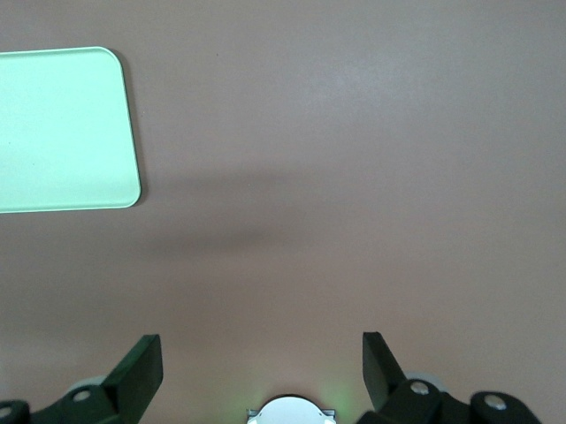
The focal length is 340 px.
Could you estimate how far the spot at pixel (163, 244) is from the camera? Tell me briefly.
Answer: Close to 63.0 cm.
Say whether the spot at pixel (440, 345) is located less than 100 cm from the camera that shot this. Answer yes or no.
Answer: yes
Please determine how far apart the spot at pixel (163, 244) and the spot at pixel (186, 49) are. Tell me briefly.
Answer: Around 33.7 cm.
As seen in the photo, which lies farther from the camera: the spot at pixel (498, 154) or the spot at pixel (349, 327)? Answer in a sentence.
Answer: I'd go with the spot at pixel (349, 327).
How far is the spot at pixel (444, 141) from where the picture was taken? Tell me briefly.
Answer: About 55.9 cm.
How far from the spot at pixel (349, 327) is the spot at pixel (415, 213)? Tell me briefly.
Answer: Somewhere around 24.8 cm.
How far away does the spot at pixel (186, 49) sit from the point where this was shot? Answer in a sentence.
Answer: It's roughly 54.3 cm from the lens.
